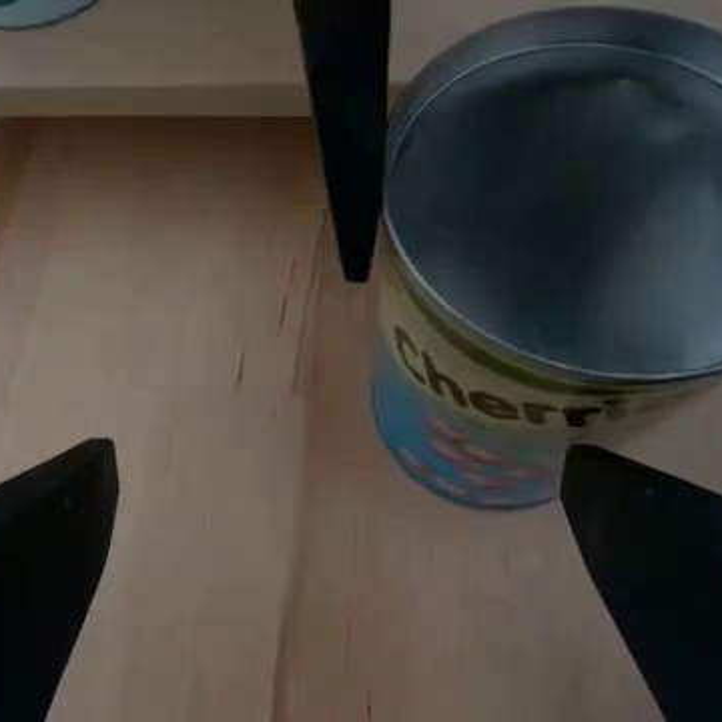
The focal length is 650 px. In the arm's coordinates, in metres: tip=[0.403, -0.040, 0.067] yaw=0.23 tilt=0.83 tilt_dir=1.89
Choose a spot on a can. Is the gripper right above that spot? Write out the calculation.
Can: at (620, 209)
Where the gripper would land: (363, 561)
Gap right in the picture: about 0.040 m
Gap up in the picture: about 0.032 m
Picture right, in the arm's axes = (cos(yaw), sin(yaw)) = (cos(0.23), sin(0.23)) = (0.974, 0.228)
Picture up, in the arm's axes = (-sin(yaw), cos(yaw)) = (-0.228, 0.974)
Move = gap right * picture right + gap up * picture up = 0.040 * (0.974, 0.228) + 0.032 * (-0.228, 0.974) = (0.032, 0.040) m
Goal = tip + move = (0.403, -0.040) + (0.032, 0.040) = (0.435, 0.000) m
Distance to move = sqrt(0.032^2 + 0.040^2) = 0.051 m
Lined up (within 0.02 m)? 0.051 >= 0.02, so no
